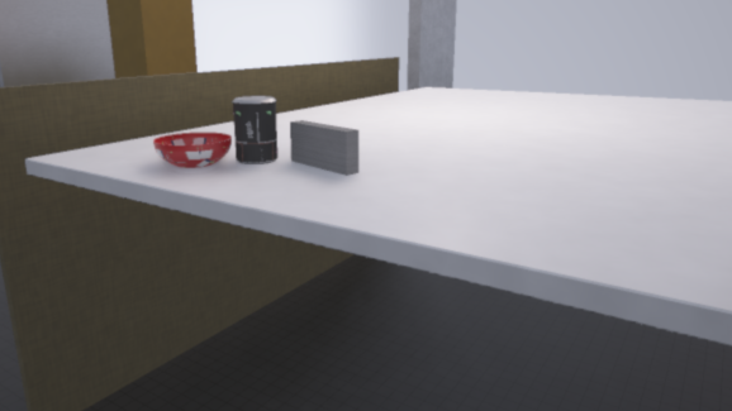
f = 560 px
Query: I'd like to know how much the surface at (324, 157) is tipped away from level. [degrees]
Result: Approximately 90°.
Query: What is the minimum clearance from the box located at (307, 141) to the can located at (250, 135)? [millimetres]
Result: Approximately 24 mm.
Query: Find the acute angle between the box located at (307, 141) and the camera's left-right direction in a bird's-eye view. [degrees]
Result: Approximately 46°.
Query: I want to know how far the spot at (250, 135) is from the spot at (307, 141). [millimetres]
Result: Approximately 97 mm.
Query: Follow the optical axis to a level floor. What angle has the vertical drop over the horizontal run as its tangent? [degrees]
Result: Approximately 17°.
